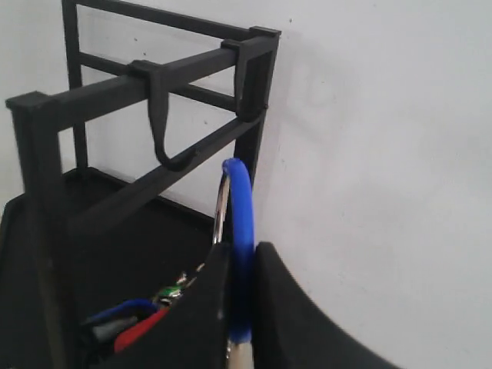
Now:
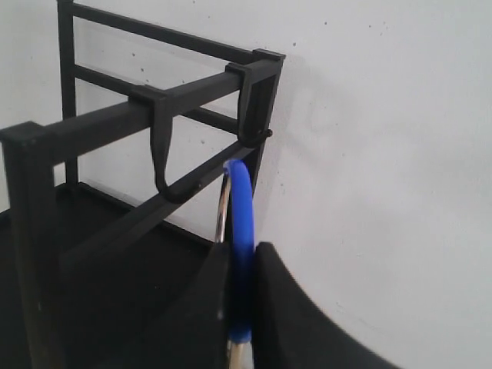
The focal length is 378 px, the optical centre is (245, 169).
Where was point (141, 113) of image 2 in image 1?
[138, 85]
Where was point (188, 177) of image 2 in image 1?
[189, 150]
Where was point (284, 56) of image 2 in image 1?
[279, 32]
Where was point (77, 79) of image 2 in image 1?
[83, 66]
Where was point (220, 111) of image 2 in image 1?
[218, 90]
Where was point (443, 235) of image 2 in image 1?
[440, 204]
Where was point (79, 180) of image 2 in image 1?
[89, 164]
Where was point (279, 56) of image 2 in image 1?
[275, 32]
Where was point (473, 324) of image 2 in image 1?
[473, 289]
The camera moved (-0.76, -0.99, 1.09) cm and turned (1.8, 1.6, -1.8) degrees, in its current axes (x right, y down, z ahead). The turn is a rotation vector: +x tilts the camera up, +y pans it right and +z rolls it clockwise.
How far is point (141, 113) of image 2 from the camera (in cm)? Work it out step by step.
In image 1: (138, 85)
Lens distortion: small
Without the rotation = (138, 85) rotated by (-1.8, -1.6, 1.8) degrees = (130, 93)
Parallax in y = 93 - 113 = -20 px
Pixels from centre = 93 - 169 = -76 px
Depth = (focal length * move down - pixels from centre * move ahead) / parallax = (378 * (-0.99) - (-76) * 1.09) / (-20) = (-374.22 - (-82.84)) / (-20) = -291.38 / (-20) = 14.6 cm
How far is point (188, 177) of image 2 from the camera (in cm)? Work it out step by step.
In image 1: (189, 150)
Lens distortion: small
Without the rotation = (189, 150) rotated by (-1.8, -1.6, 1.8) degrees = (179, 160)
Parallax in y = 160 - 177 = -17 px
Pixels from centre = 160 - 169 = -9 px
Depth = (focal length * move down - pixels from centre * move ahead) / parallax = (378 * (-0.99) - (-9) * 1.09) / (-17) = (-374.22 - (-9.81)) / (-17) = -364.41 / (-17) = 21.4 cm
